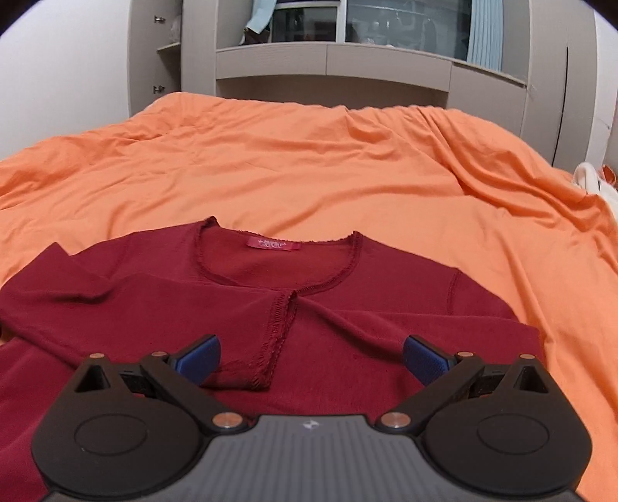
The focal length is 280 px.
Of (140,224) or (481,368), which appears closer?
(481,368)

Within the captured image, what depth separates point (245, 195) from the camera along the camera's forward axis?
0.421m

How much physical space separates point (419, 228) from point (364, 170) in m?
0.226

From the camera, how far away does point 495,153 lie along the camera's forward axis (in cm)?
51.0

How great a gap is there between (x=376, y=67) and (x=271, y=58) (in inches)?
23.54

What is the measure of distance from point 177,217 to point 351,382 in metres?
0.328

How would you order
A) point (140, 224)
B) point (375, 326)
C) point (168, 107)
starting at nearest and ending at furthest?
point (375, 326) < point (140, 224) < point (168, 107)

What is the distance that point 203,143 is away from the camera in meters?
0.740

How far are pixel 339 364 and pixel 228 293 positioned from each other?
0.342ft

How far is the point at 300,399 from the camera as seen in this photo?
152mm

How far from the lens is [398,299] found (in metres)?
0.237

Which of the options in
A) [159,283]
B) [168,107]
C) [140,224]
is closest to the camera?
[159,283]

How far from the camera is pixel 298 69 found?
1323 mm

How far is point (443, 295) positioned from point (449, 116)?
57.1 cm

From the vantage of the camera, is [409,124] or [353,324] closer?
[353,324]

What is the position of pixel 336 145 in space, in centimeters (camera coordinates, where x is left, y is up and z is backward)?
(-5.6, 28.8, -62.9)

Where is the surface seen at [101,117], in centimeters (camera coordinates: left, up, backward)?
(130.9, 93.2, -122.0)

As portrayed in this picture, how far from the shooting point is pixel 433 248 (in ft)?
1.069

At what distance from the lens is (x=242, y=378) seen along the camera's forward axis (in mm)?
162

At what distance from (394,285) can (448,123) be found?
548 millimetres

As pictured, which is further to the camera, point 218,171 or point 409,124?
point 409,124

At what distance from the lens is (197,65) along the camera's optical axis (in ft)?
4.539

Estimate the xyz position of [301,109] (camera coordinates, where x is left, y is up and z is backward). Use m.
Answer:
(0.035, 0.487, -0.788)
